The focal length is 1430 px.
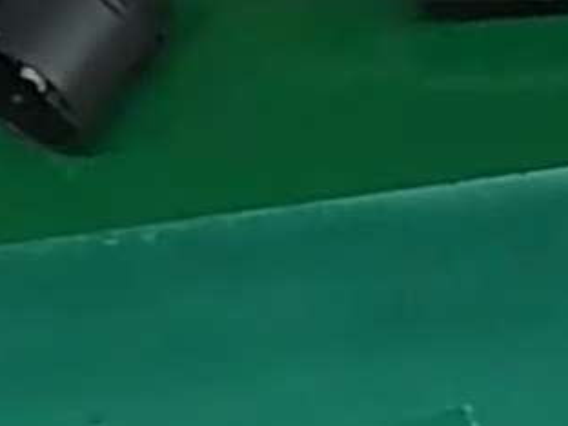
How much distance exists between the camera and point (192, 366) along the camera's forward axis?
48.5cm

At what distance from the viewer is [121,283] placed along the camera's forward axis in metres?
0.507

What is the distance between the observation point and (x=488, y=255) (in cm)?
49.8

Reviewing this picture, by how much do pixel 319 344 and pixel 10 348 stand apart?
0.350 feet

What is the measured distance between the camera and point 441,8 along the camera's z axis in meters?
0.579

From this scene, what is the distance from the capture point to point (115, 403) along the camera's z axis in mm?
481

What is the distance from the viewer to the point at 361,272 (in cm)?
50.0

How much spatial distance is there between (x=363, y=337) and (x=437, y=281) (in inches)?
1.32

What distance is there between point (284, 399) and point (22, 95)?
0.509ft

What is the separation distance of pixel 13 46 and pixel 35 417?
0.445 feet

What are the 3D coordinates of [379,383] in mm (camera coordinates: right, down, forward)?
(32, 58, 479)

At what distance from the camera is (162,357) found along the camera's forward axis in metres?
0.489

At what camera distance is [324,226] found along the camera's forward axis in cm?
51.2

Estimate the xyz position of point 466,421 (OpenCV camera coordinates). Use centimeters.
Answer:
(6.1, 6.9, 46.8)

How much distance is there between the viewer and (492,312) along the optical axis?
487mm

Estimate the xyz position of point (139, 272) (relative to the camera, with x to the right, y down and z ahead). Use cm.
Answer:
(-5.1, 2.1, 50.9)
